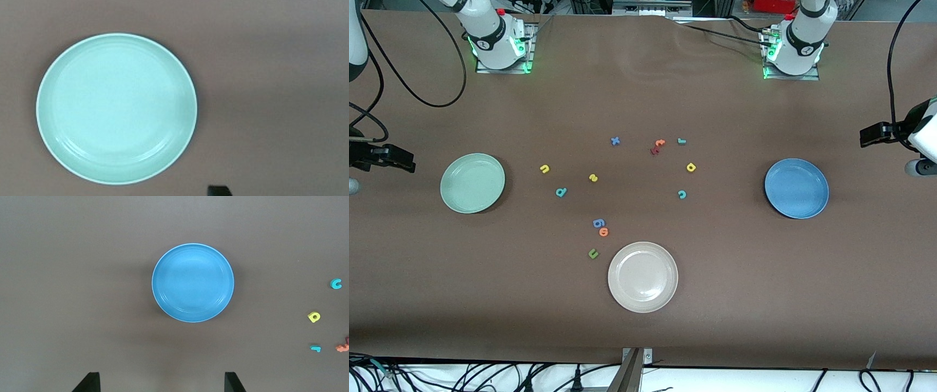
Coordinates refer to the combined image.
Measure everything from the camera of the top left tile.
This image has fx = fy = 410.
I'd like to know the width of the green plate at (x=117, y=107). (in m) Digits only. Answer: 0.200
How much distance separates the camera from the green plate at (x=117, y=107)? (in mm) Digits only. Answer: 522
